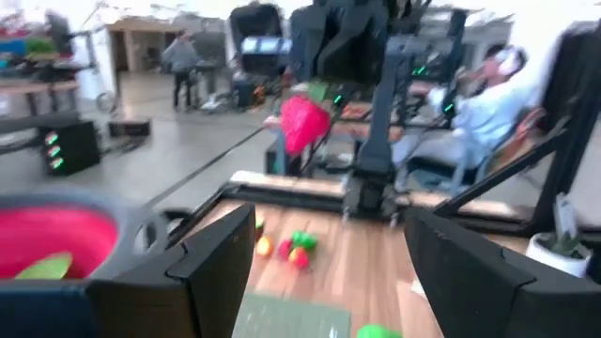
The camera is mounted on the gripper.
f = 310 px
Operator: Along the tool's pointing axis, how far past the tip is the red strawberry seen at <305, 123> in cm? Roughly is fine. Digits only.
Robot: 9
Operator: If the end effector should aim straight at the red strawberry seen at <305, 123>, what in-plane move is needed in cm? Roughly is fine.
Robot: 1 to the left, then 2 up
